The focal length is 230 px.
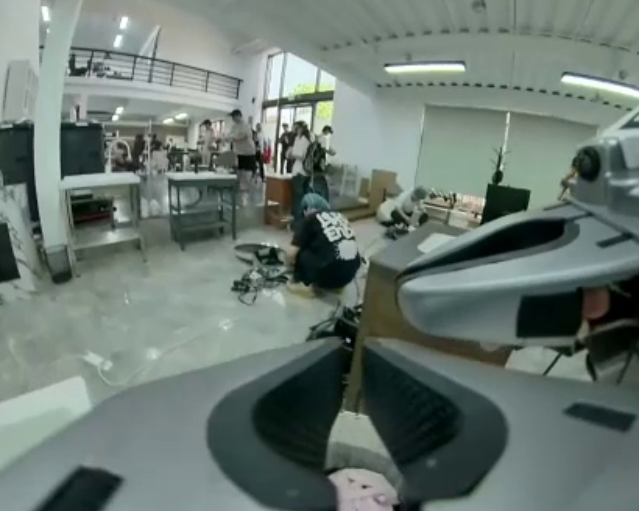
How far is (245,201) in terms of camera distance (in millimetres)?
3227

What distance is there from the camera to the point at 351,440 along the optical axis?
563 millimetres

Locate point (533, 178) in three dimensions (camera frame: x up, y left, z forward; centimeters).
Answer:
(129.7, -382.0, 303.1)

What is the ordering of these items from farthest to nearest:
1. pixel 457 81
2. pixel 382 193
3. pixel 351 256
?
pixel 382 193
pixel 457 81
pixel 351 256

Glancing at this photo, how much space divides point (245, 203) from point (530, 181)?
190.73 inches

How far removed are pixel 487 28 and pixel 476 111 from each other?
2217 mm

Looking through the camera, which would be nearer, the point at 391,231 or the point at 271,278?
the point at 271,278

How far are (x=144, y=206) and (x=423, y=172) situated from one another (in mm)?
4696

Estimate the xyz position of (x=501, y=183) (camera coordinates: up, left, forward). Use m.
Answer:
(1.271, -3.320, 3.405)

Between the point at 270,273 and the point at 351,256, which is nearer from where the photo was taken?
the point at 351,256

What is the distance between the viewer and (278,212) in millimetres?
3323

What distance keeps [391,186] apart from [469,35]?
314.3cm

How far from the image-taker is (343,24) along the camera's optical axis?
2.069 metres

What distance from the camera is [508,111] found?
2916 millimetres

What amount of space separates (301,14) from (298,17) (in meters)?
0.083

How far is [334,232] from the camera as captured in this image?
5.297 feet

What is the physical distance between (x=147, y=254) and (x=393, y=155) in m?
4.580

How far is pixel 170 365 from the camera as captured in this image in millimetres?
1072

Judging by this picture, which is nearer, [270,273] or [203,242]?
[270,273]

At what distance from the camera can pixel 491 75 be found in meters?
2.460

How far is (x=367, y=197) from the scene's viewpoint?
5.032 meters

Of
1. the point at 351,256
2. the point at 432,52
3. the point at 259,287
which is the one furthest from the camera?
the point at 432,52

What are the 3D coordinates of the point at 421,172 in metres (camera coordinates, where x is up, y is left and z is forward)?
(1.709, -2.096, 4.339)
